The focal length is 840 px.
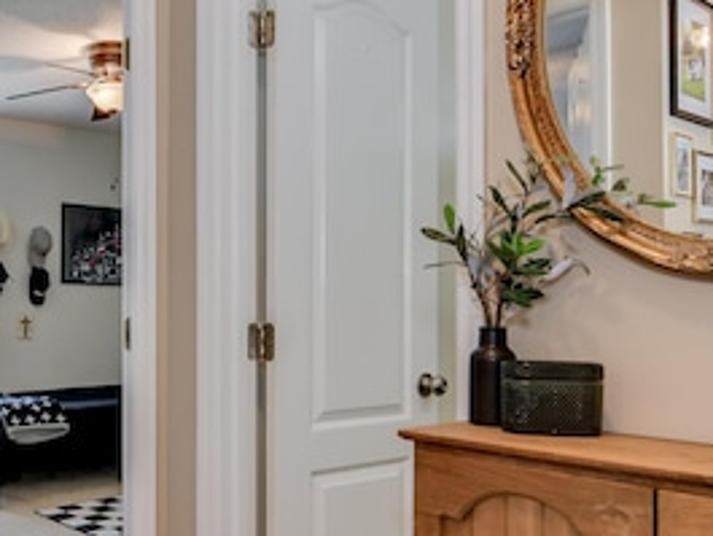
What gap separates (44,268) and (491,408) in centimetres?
534

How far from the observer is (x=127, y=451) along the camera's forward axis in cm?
214

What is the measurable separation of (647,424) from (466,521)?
0.30 metres

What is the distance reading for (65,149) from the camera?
622 cm

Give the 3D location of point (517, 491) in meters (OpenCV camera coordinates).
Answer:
(0.20, 0.29, 1.16)

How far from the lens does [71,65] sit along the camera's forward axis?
15.5ft

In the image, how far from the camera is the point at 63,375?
6.16 metres

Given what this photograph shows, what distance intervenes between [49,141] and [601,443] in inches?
224

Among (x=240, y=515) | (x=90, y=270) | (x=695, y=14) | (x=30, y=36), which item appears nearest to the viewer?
(x=695, y=14)

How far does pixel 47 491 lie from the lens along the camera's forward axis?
509 centimetres

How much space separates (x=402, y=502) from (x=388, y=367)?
38cm

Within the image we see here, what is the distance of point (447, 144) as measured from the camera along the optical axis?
2.58 m

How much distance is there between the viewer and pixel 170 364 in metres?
2.12

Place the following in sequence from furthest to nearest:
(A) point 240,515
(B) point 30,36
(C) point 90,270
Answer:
(C) point 90,270 → (B) point 30,36 → (A) point 240,515

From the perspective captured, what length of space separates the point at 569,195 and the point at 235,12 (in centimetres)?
102

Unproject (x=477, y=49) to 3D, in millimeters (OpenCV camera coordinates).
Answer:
(192, -369, 1523)

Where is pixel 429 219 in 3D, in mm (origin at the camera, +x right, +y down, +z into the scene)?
(183, -132, 2440)

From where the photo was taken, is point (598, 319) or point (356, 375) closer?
point (598, 319)

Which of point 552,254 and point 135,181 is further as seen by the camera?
point 135,181

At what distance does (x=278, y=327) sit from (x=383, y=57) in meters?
0.81

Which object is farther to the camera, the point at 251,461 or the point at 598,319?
the point at 251,461

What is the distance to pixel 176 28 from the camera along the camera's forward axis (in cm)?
211

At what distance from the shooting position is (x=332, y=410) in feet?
7.17
